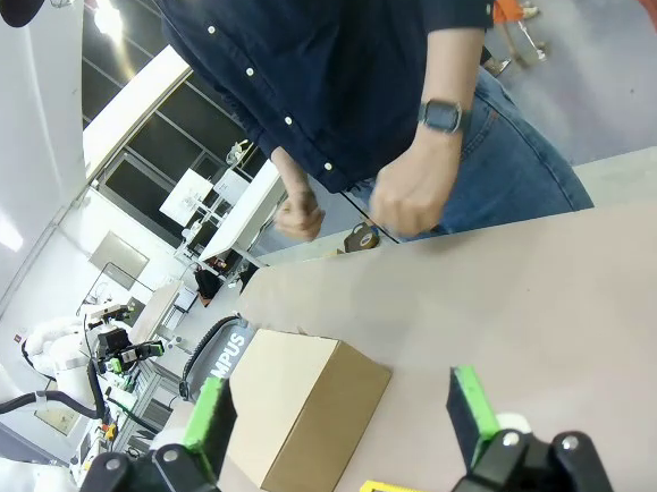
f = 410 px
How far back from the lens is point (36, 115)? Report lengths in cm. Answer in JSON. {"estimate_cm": 257.3}
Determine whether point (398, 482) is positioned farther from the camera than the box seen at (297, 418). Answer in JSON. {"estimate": false}
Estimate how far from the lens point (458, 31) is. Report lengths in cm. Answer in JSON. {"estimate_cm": 38.9}
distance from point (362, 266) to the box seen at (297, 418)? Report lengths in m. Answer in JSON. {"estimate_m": 0.335}
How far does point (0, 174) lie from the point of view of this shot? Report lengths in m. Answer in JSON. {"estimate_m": 2.564}
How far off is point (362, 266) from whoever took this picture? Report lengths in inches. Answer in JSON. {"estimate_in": 27.4}
